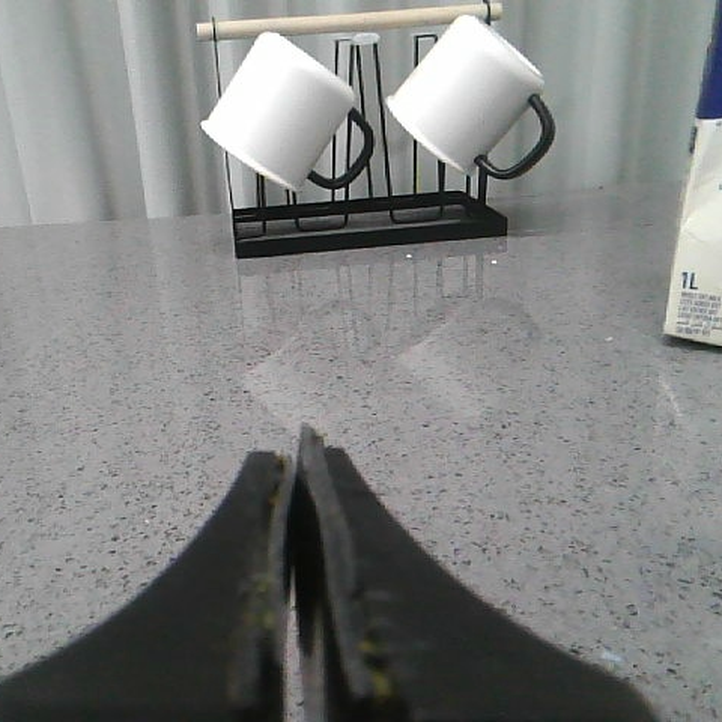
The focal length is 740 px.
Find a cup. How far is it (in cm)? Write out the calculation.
Position in the image: (283, 106)
Edge pixels: (261, 173), (332, 72)
Apparent size = √((332 - 261)² + (173 - 72)²) = 123 px
Actual size ≈ 8.6 cm
Distance = focal length × actual size / apparent size = 740 × 8.6 / 123 = 51.7 cm
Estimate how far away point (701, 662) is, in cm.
19.6
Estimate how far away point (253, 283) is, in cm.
53.4
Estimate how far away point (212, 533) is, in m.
0.090
